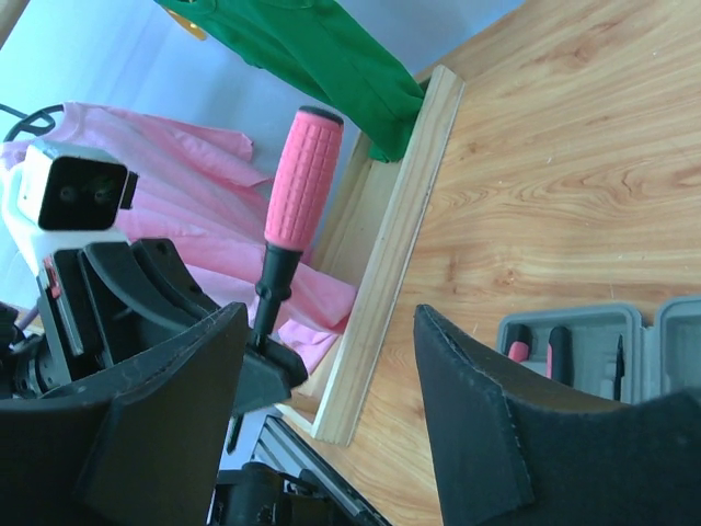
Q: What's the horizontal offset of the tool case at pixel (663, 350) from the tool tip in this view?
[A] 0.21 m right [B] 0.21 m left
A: A
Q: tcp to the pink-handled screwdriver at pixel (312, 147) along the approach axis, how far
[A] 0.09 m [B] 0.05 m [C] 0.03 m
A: B
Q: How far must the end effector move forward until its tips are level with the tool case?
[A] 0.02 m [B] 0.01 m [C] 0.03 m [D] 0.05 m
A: D
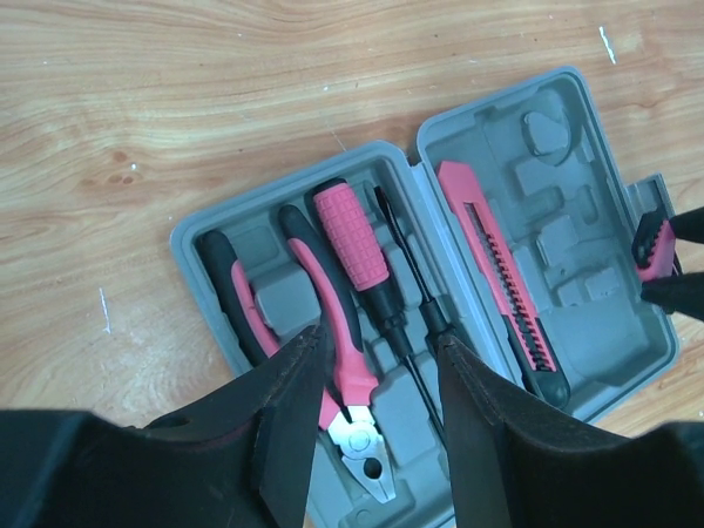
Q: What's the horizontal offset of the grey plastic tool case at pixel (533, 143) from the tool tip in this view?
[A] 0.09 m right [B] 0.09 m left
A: A
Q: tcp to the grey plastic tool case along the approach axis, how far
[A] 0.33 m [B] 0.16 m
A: B
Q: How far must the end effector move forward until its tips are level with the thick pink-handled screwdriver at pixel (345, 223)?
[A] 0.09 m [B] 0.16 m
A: A
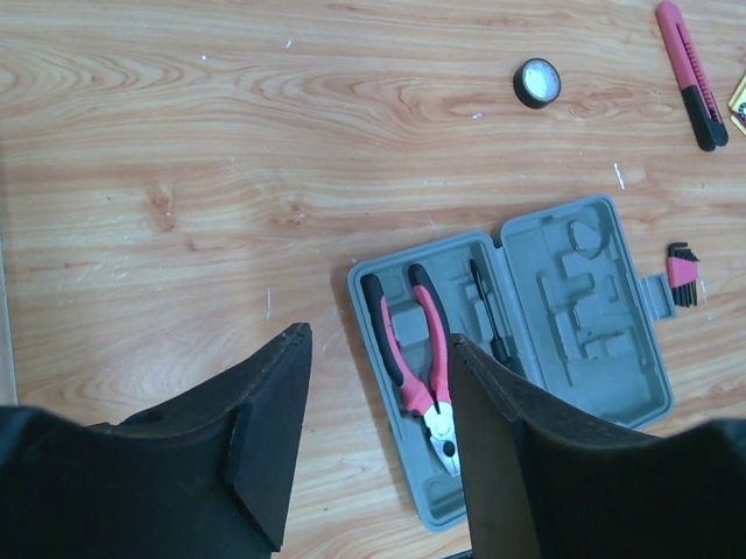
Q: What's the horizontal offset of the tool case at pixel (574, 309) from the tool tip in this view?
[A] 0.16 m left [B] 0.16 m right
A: B
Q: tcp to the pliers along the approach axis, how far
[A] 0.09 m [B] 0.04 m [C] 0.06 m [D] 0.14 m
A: C
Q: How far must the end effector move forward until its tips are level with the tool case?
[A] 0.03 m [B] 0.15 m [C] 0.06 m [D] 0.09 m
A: B
